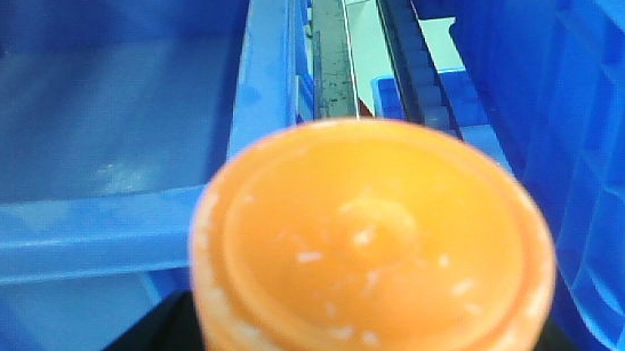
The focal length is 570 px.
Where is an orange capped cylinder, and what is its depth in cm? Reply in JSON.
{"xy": [371, 257], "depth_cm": 7.4}
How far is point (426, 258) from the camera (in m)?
0.074
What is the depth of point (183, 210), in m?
0.151
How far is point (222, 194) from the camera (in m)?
0.080
